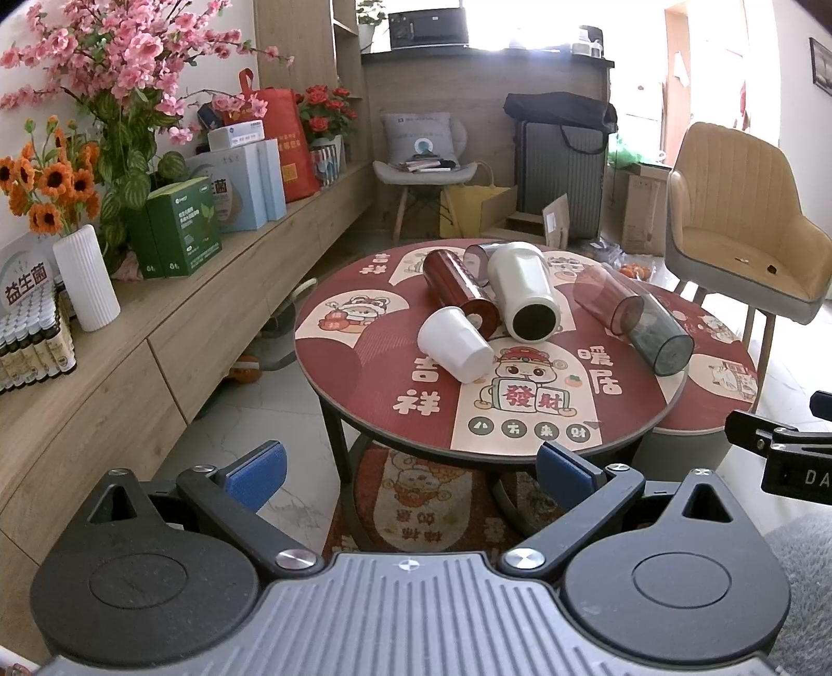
Prompt: To blur out the white vase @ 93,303 for privacy, which half of the image can stay sharp, left or right?
Response: Right.

Prompt: With sorted(objs, key=lambda o: -o.x), would the long wooden sideboard @ 145,374 appear after or before a detection at the image's centre column?
Response: After.

